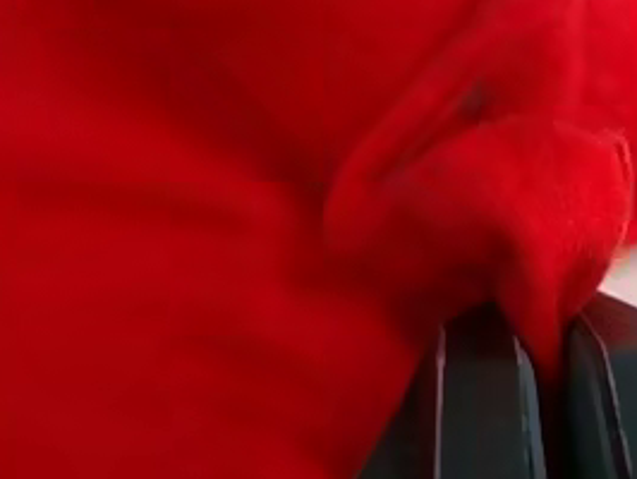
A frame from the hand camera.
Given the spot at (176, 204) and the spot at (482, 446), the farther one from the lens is the spot at (176, 204).
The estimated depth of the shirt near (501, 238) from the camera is 80 millimetres.
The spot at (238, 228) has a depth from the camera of 117 millimetres.
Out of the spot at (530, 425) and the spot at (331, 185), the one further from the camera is the spot at (331, 185).
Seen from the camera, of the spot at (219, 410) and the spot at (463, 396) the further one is the spot at (219, 410).
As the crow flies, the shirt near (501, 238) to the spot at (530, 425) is 19 millimetres.
